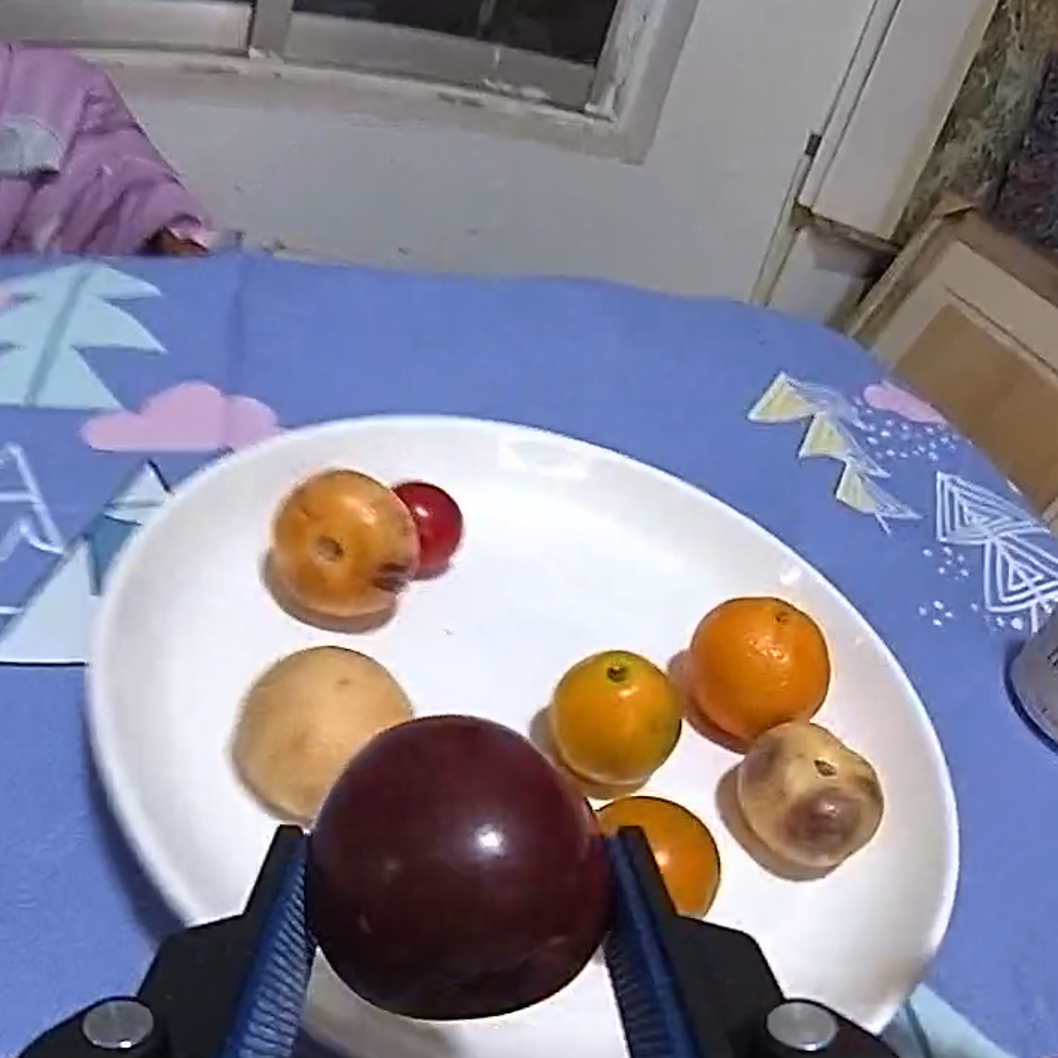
In this photo, the way the white plate at (903, 720) must go, left or right, to reach the dark plum is left.
the dark plum is the destination; in depth from the camera, the white plate at (903, 720) goes closer
